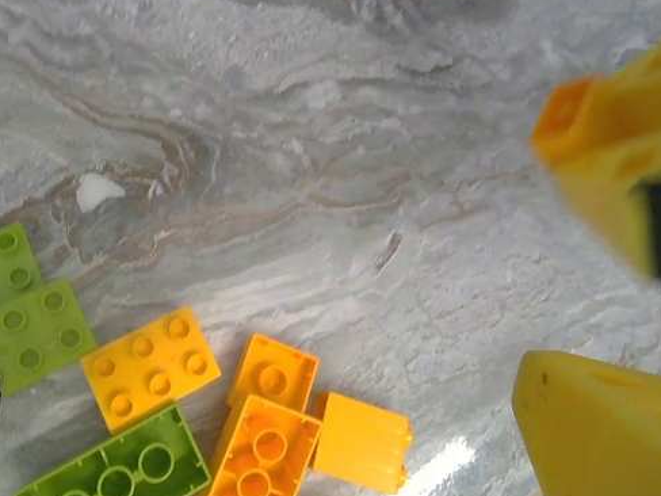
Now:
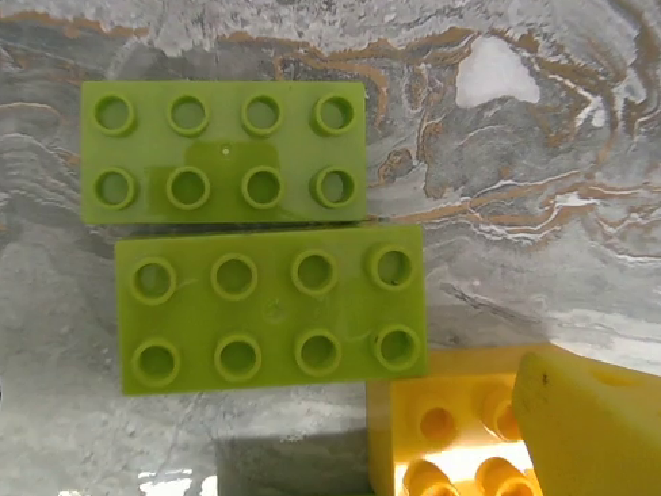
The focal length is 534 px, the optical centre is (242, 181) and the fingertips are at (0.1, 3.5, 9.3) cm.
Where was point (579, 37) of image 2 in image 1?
[133, 156]
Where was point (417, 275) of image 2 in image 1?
[68, 299]
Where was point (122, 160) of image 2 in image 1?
out of view
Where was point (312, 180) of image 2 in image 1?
[4, 279]
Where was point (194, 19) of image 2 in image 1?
out of view
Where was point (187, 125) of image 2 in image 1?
out of view
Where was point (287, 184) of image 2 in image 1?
out of view
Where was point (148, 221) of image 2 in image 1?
out of view
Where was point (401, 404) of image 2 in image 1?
[88, 367]
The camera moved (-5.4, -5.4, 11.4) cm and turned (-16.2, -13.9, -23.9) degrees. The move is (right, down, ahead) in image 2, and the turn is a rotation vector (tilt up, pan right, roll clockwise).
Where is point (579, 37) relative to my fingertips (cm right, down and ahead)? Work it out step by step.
In image 1: (133, 156)
Lens distortion: small
With the camera's turn undone = (133, 156) rotated by (16.2, 13.9, 23.9) degrees = (311, -14)
Parallax in x = 311 − 579 = -268 px
Pixels from centre = 311 − 242 = 69 px
Depth = (focal length × move right − pixels from centre × move ahead) / parallax = (534 × (-5.4) − 69 × 11.4) / (-268) = (-2883.6 − 786.6) / (-268) = -3670.2 / (-268) = 13.7 cm
Right of the camera ≈ 8.8 cm
Down from the camera ≈ -3.7 cm
From the fingertips = (right, down, depth) − fingertips = (8.8, -3.7, 13.7) − (0.1, 3.5, 9.3) = (8.7, -7.2, 4.4) cm
Between the fingers? no
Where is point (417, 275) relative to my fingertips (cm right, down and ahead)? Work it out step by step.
In image 1: (68, 299)
Lens distortion: small
With the camera's turn undone = (68, 299) rotated by (16.2, 13.9, 23.9) degrees = (201, 98)
Parallax in x = 201 − 417 = -216 px
Pixels from centre = 201 − 242 = -41 px
Depth = (focal length × move right − pixels from centre × move ahead) / parallax = (534 × (-5.4) − (-41) × 11.4) / (-216) = (-2883.6 − (-467.4)) / (-216) = -2416.2 / (-216) = 11.2 cm
Right of the camera = (x − centre x) × depth / focal length = (417 − 242) × 11.2 / 534 = 3.7 cm
Down from the camera = (y − centre y) × depth / focal length = (275 − 181) × 11.2 / 534 = 2.0 cm
From the fingertips = (right, down, depth) − fingertips = (3.7, 2.0, 11.2) − (0.1, 3.5, 9.3) = (3.6, -1.5, 1.9) cm
Between the fingers? no
